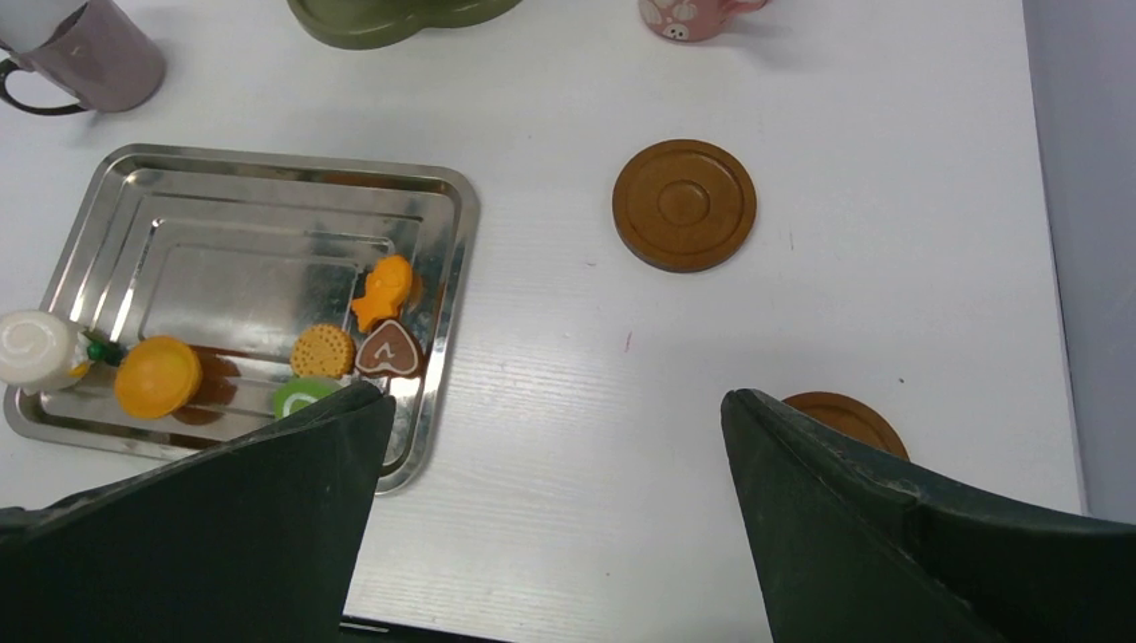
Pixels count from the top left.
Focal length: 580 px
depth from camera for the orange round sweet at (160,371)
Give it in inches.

approximately 16.5in

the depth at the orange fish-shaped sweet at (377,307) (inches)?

approximately 17.3in

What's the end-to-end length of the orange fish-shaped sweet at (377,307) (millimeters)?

approximately 64mm

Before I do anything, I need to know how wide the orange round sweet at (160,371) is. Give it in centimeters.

approximately 6.3cm

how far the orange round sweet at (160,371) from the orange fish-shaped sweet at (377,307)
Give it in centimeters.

approximately 16.2cm

